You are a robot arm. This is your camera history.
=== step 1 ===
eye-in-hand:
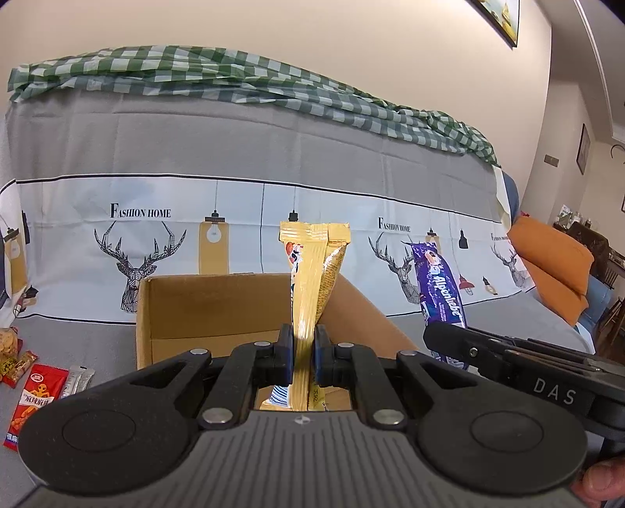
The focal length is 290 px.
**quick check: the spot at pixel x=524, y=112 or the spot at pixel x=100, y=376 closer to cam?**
Going with the spot at pixel x=100, y=376.

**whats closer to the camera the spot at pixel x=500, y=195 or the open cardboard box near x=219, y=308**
The open cardboard box near x=219, y=308.

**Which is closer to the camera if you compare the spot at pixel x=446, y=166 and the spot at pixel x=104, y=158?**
The spot at pixel x=104, y=158 sits closer.

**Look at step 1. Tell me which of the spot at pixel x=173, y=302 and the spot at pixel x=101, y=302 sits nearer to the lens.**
Pretty sure it's the spot at pixel x=173, y=302.

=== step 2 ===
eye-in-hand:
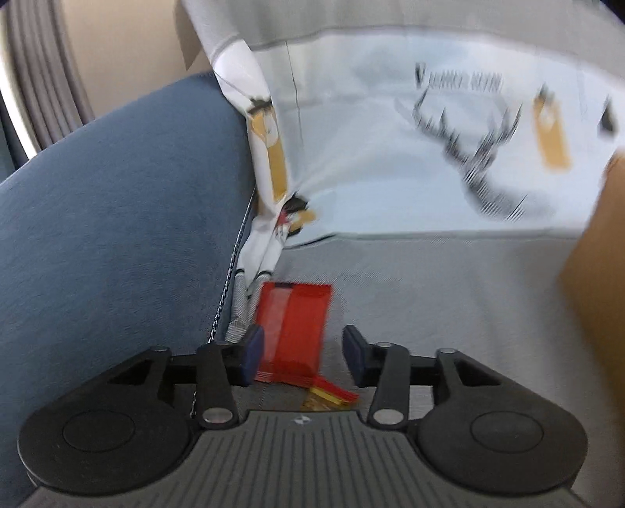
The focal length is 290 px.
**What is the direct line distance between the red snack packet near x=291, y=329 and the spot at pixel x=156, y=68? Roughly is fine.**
Roughly 614 millimetres in a straight line.

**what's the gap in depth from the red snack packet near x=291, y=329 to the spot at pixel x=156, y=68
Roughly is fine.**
The spot at pixel x=156, y=68 is 269 millimetres farther back.

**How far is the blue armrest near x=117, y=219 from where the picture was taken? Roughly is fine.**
Close to 114 millimetres.

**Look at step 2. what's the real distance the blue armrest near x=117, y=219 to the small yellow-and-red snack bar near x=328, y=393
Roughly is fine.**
I get 146 millimetres.

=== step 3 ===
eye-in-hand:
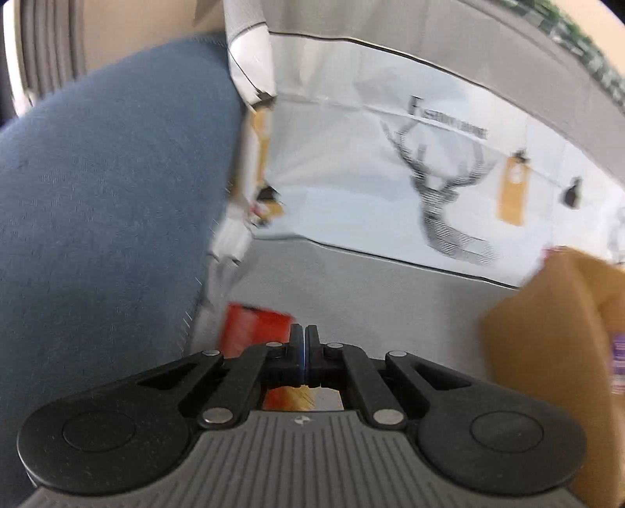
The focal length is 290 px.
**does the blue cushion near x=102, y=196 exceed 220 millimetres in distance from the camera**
No.

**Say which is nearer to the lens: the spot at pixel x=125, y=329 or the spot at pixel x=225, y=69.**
The spot at pixel x=125, y=329 is nearer.

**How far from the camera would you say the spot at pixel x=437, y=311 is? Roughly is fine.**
I'd say 270 millimetres.

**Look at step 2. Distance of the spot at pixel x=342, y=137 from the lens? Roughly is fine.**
Estimated at 335 millimetres.

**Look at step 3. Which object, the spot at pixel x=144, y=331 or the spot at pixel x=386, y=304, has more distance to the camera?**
The spot at pixel x=386, y=304 is farther.

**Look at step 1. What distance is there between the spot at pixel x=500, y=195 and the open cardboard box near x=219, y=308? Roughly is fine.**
My estimate is 1246 millimetres.

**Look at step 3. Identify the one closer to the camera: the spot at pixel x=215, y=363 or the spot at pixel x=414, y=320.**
The nearer one is the spot at pixel x=215, y=363.

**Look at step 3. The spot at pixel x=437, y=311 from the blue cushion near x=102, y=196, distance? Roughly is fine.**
Straight line: 291 millimetres.

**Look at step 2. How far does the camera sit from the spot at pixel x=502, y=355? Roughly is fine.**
Maybe 154 millimetres.

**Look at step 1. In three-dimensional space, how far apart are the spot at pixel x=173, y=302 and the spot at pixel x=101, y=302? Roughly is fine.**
I get 200 millimetres.

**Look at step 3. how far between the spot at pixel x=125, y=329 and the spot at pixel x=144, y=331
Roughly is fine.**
About 17 millimetres, straight-line.

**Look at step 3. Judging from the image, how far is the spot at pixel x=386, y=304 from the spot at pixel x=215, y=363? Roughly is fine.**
Approximately 208 millimetres.

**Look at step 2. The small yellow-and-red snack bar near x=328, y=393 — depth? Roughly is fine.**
Estimated at 156 millimetres.

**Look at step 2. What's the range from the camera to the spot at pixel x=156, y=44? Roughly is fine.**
Around 424 millimetres.

